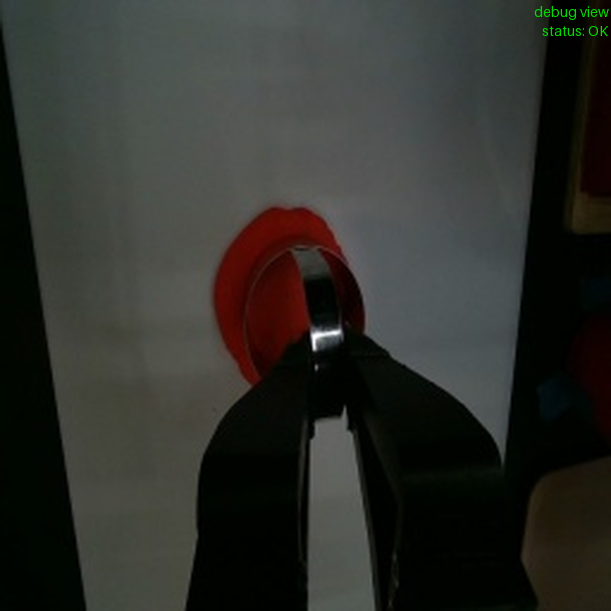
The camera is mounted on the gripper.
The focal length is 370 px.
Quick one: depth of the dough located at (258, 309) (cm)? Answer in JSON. {"estimate_cm": 19.1}
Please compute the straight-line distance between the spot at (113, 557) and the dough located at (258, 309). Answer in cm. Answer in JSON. {"estimate_cm": 13.9}
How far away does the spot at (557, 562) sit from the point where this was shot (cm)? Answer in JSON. {"estimate_cm": 27.7}
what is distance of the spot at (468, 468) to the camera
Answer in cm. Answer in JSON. {"estimate_cm": 7.1}
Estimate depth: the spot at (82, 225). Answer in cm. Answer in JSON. {"estimate_cm": 18.1}
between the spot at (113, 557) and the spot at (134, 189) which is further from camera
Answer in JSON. {"estimate": "spot at (113, 557)"}
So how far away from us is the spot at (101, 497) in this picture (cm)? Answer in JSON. {"estimate_cm": 20.5}
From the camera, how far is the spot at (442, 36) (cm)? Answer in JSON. {"estimate_cm": 19.8}
